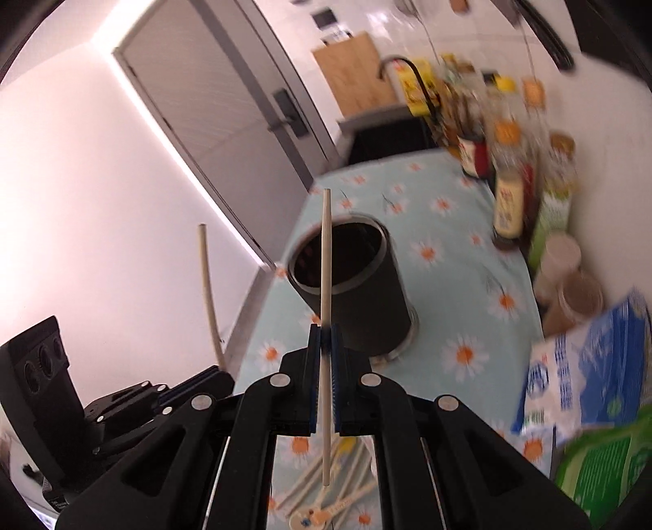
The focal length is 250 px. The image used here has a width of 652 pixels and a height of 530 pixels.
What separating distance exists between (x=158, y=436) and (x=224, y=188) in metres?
1.673

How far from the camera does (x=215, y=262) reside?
5.416 feet

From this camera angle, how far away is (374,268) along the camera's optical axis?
0.675 ft

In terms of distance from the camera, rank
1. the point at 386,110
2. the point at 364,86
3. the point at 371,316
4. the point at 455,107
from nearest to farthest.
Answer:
the point at 371,316
the point at 455,107
the point at 364,86
the point at 386,110

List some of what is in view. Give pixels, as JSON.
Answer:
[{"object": "green packet", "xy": [607, 461]}, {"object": "blue-white carton", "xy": [586, 367]}]

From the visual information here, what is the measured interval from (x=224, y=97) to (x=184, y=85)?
285mm

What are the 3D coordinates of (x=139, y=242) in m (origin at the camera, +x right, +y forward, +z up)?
(-1.044, 1.137, 0.161)

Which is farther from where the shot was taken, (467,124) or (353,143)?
(353,143)

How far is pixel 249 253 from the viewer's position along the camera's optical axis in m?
1.949

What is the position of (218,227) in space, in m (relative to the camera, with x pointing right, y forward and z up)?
(-0.754, 1.676, 0.312)

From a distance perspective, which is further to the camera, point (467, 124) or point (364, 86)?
point (364, 86)

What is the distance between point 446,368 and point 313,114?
3.867 feet

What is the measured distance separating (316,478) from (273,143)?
138.1 centimetres

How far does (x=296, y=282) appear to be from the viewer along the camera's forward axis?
0.750 feet

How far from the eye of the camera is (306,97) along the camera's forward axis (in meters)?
0.963

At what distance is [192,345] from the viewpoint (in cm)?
141.3

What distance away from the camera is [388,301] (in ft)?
0.778

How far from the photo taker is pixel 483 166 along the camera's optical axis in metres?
0.411
